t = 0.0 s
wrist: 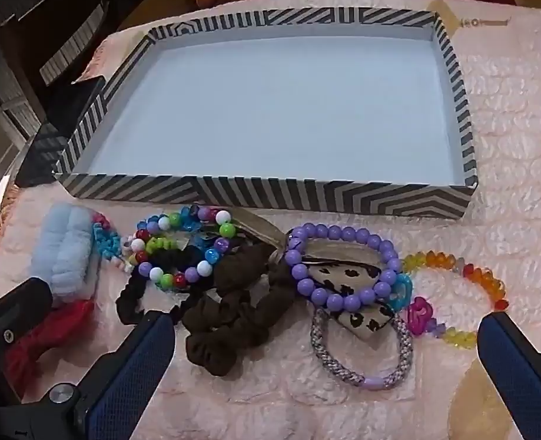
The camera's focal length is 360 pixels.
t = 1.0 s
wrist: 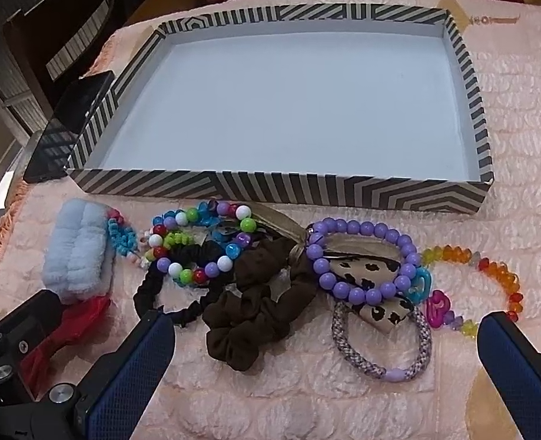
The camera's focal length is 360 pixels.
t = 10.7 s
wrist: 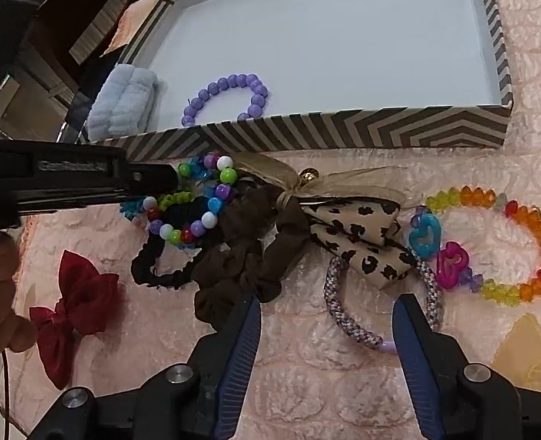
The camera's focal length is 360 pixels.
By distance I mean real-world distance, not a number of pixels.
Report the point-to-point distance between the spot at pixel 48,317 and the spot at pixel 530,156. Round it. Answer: around 0.35 metres
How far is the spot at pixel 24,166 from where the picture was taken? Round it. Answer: around 0.11 metres
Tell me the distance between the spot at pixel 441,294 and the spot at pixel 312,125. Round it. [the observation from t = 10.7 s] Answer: around 0.11 metres
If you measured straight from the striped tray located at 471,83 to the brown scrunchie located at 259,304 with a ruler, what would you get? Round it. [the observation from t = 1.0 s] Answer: around 0.23 metres
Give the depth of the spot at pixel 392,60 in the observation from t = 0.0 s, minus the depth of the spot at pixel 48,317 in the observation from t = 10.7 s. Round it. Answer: 0.07 metres
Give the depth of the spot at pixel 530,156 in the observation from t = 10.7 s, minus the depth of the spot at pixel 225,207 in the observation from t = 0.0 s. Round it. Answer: -0.10 metres
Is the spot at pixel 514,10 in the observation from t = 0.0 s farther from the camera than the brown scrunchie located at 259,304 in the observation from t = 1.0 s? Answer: yes
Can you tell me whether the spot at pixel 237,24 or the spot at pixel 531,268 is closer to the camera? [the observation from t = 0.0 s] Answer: the spot at pixel 531,268
